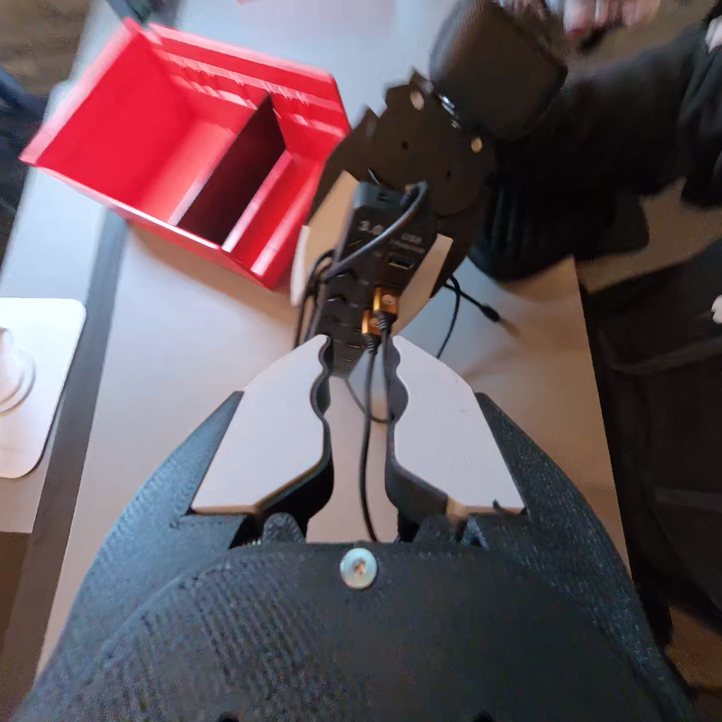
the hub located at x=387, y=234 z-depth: 148 millimeters
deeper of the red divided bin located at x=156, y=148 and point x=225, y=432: the red divided bin located at x=156, y=148
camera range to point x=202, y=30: 525 millimeters
